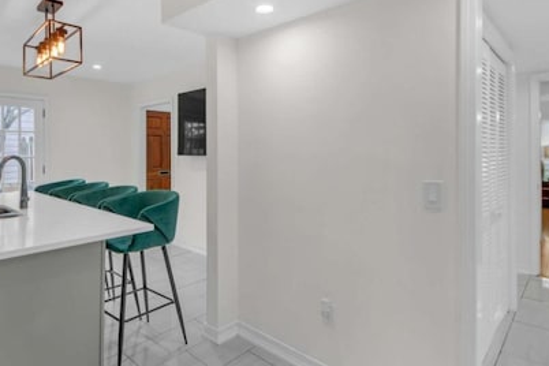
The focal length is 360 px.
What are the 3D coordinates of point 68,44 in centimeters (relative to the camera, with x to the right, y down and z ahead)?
(-211, -142, 338)

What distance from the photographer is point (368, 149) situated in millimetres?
1961

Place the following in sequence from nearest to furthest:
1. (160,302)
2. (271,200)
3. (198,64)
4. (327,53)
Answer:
1. (327,53)
2. (271,200)
3. (160,302)
4. (198,64)

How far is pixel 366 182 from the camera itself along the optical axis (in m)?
1.99

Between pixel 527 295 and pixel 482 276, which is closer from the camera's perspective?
pixel 482 276

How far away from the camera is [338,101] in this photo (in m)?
2.05

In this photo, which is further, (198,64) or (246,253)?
(198,64)

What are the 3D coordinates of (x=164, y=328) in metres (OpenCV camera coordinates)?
(-0.84, 1.08, 2.73)

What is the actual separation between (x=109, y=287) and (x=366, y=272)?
2.46 meters

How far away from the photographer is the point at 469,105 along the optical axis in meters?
1.63

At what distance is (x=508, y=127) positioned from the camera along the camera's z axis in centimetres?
290

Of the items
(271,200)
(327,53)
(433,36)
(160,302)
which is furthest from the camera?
(160,302)

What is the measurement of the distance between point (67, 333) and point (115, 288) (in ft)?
5.83

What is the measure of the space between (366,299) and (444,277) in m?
0.43

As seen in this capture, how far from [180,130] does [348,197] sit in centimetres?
302

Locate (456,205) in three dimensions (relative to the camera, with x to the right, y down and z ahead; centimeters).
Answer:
(81, 9, 171)

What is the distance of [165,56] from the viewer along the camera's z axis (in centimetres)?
390

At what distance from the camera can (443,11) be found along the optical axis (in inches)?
65.7

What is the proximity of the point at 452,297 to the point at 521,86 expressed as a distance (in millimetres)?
3159

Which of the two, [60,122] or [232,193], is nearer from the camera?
[232,193]

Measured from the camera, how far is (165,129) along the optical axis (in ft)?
18.8

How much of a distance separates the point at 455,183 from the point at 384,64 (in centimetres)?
67

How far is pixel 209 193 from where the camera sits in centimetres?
258
